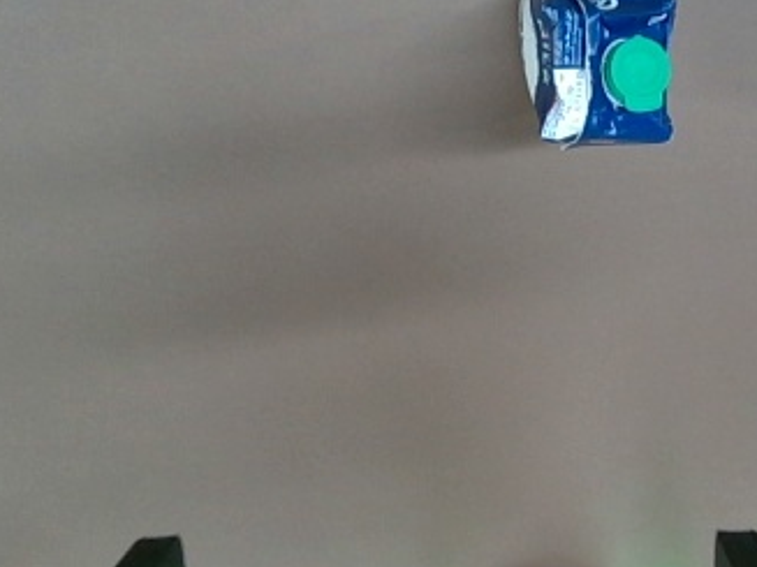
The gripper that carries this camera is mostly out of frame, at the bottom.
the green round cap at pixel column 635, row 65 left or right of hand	Right.
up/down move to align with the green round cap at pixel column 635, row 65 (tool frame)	4.0 inches up.
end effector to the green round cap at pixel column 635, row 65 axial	10.6 inches.
